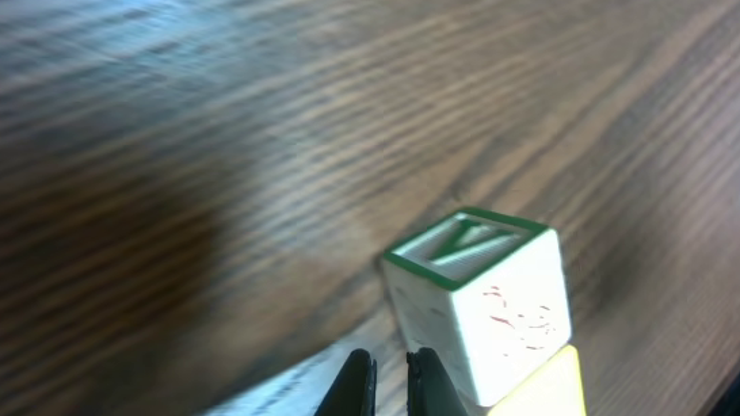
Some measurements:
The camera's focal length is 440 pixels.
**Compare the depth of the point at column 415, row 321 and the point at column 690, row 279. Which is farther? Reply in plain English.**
The point at column 690, row 279 lies farther out.

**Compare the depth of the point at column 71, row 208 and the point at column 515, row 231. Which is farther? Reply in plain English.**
The point at column 515, row 231 lies farther out.

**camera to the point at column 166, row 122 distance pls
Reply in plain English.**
Estimated at 3.2 inches.

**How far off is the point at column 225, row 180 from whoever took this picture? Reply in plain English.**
About 3.5 inches.

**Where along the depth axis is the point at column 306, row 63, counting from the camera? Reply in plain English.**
I'd estimate 3.6 inches.

